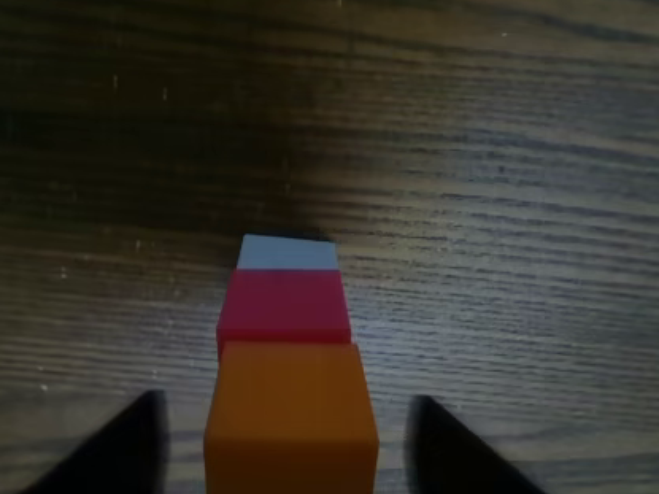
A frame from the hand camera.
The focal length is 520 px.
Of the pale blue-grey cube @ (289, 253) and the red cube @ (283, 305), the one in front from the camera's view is the red cube.
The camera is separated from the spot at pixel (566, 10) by 13.1 cm.
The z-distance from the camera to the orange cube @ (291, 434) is 7.6 cm.
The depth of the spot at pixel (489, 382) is 16.8 cm.
